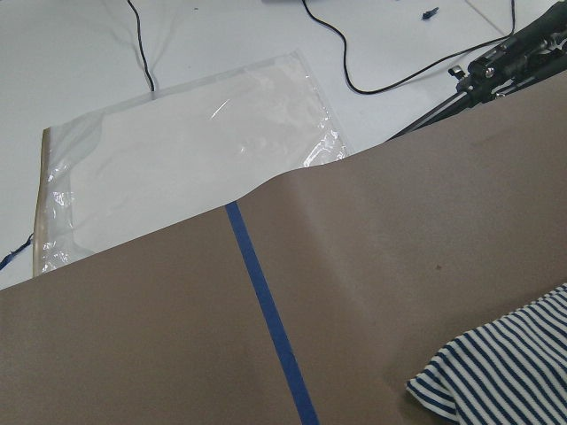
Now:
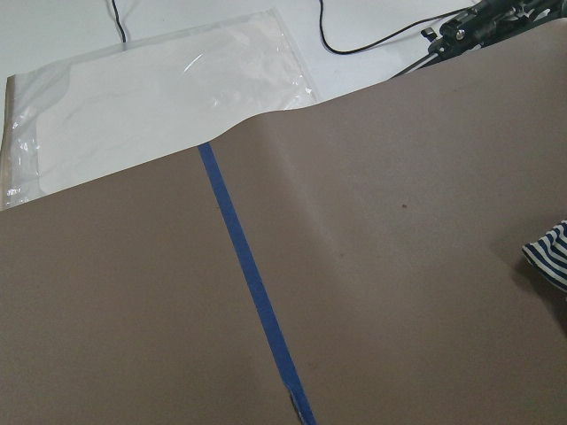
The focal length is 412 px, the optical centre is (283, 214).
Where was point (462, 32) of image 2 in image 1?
[491, 70]
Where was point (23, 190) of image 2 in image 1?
[58, 244]
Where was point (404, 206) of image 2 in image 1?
[439, 267]
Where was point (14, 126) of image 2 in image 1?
[50, 178]
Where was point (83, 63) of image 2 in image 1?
[114, 113]
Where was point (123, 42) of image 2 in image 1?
[152, 90]
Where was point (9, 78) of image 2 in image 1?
[45, 130]
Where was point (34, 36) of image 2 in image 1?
[68, 89]
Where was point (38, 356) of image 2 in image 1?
out of view
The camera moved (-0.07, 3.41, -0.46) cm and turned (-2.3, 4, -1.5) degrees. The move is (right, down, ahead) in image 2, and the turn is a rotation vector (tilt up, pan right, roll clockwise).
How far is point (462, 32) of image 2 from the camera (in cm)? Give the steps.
Same point in image 1: (491, 70)
Lens distortion: small
Without the rotation = (491, 70) rotated by (2.3, -4, 1.5) degrees = (463, 61)
Parallax in y = 61 - 32 = 29 px
Pixels from centre = 61 - 214 = -153 px
Depth = (focal length · move down - pixels from centre · move ahead) / parallax = (412 · 3.41 - (-153) · (-0.46)) / 29 = (1404.92 - 70.38) / 29 = 1334.54 / 29 = 46.0 cm
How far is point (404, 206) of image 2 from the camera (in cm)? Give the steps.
Same point in image 1: (439, 267)
Lens distortion: small
Without the rotation = (439, 267) rotated by (2.3, -4, 1.5) degrees = (405, 253)
Parallax in y = 253 - 206 = 47 px
Pixels from centre = 253 - 214 = 39 px
Depth = (focal length · move down - pixels from centre · move ahead) / parallax = (412 · 3.41 - 39 · (-0.46)) / 47 = (1404.92 - (-17.94)) / 47 = 1422.86 / 47 = 30.3 cm
